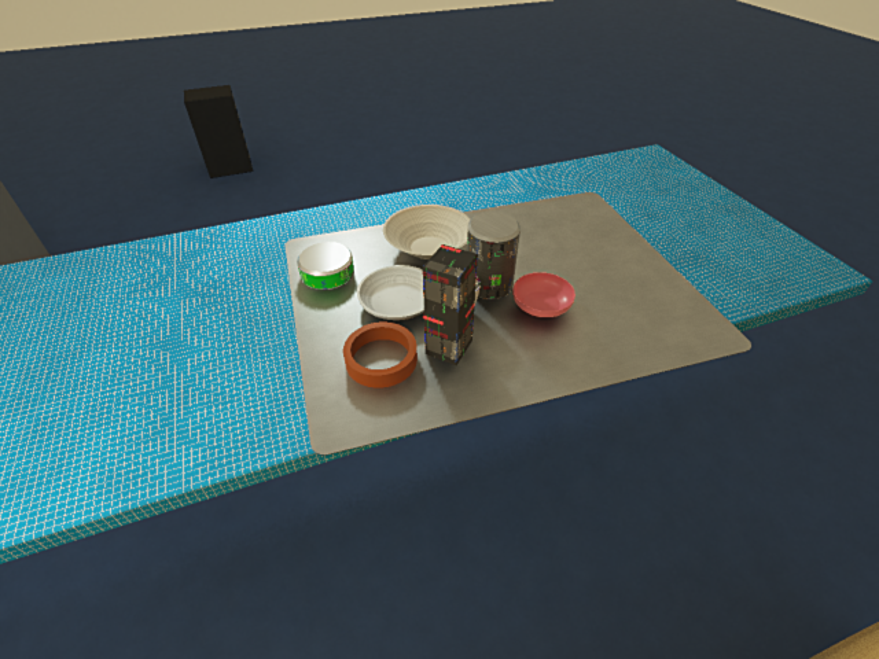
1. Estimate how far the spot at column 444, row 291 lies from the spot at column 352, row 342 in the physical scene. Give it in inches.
approximately 6.1 inches
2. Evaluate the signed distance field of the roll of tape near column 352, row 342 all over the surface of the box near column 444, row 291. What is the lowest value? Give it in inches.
approximately 0.4 inches
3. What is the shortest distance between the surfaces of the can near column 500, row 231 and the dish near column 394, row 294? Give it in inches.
approximately 1.8 inches
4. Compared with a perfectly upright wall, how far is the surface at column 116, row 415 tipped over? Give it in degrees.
approximately 90°
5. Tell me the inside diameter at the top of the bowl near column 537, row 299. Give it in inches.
approximately 3.4 inches
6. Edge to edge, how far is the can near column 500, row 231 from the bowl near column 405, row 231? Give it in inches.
approximately 0.9 inches
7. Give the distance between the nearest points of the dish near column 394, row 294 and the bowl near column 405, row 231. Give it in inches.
approximately 0.7 inches
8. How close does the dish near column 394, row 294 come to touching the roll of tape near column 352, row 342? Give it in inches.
approximately 0.5 inches
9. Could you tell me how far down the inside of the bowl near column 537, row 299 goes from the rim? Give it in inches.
approximately 0.9 inches
